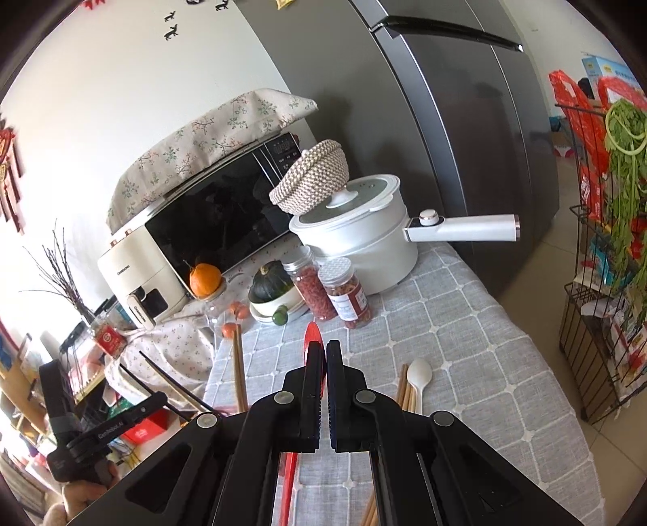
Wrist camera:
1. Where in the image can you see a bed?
not visible
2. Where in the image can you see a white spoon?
(419, 376)
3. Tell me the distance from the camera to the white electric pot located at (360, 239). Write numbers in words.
forty centimetres
